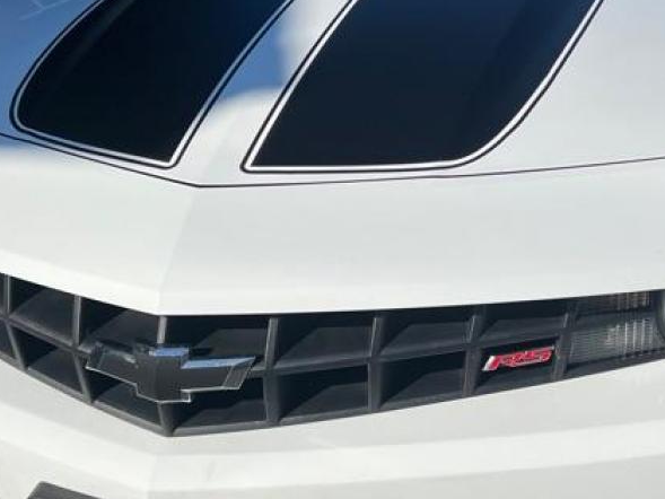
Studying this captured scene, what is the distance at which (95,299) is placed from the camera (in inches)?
64.3

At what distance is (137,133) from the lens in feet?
6.12

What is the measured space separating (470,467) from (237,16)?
0.98m

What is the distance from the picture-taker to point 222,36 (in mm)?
2141

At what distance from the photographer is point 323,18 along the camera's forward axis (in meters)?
2.17

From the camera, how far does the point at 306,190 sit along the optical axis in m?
1.70

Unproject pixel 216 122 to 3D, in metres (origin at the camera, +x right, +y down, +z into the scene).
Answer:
(-0.16, -0.18, 1.85)

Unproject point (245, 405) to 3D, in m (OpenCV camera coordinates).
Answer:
(-0.11, 0.20, 1.66)

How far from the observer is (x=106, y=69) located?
2067 millimetres

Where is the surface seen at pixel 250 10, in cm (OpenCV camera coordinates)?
(-14, -41, 223)

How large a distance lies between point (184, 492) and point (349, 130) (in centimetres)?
55

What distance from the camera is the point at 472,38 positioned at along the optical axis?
82.5 inches

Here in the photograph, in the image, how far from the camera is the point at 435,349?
160cm

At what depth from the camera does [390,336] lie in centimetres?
161
